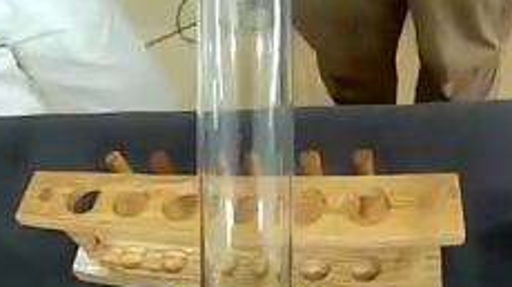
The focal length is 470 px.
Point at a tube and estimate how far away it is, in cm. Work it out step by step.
Pixel: (241, 78)
Endpoints: (201, 218), (290, 218)
Size in the image = 290 - 201 = 89 px
Actual size: about 1.9 cm
Depth = focal length * actual size / size in the image = 470 * 1.9 / 89 = 10.0 cm
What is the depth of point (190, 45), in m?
1.702
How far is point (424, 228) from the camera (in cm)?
19.6
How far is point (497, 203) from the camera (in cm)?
28.3
